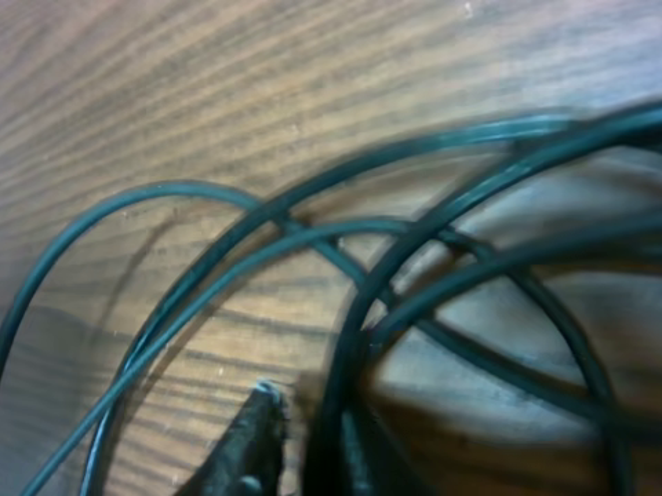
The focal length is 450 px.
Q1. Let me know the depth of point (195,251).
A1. About 5.1 in.

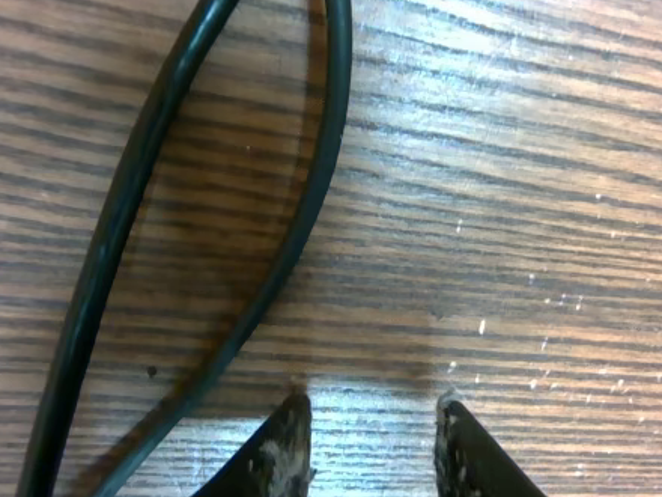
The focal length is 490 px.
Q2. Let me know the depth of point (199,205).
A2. About 3.6 in.

